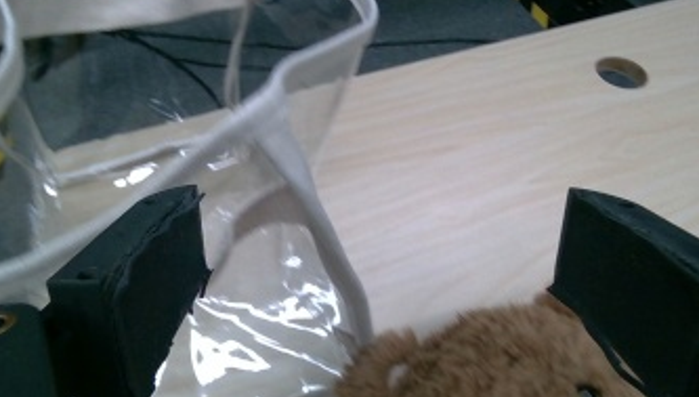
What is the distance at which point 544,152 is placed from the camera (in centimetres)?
39.8

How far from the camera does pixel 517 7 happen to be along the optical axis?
5.339 ft

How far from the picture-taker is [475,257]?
33.8 cm

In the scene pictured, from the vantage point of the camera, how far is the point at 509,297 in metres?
0.321

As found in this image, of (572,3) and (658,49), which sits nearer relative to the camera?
(658,49)

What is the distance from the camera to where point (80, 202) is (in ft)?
1.179

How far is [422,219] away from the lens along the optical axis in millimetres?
356

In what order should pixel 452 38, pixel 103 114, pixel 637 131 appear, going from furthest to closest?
pixel 452 38 → pixel 103 114 → pixel 637 131

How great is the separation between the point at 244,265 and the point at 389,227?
0.112 m

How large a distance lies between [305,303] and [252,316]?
36 mm

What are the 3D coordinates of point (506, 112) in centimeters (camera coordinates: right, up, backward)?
(14.6, 8.0, -42.6)

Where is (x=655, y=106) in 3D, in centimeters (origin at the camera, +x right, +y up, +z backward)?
(29.0, 8.8, -43.3)

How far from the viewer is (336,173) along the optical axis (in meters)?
0.381

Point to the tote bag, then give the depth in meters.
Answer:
(158,148), 0.394 meters

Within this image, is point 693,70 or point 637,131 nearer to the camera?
point 637,131

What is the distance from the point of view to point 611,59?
0.476m

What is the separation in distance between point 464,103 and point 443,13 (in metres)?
1.318
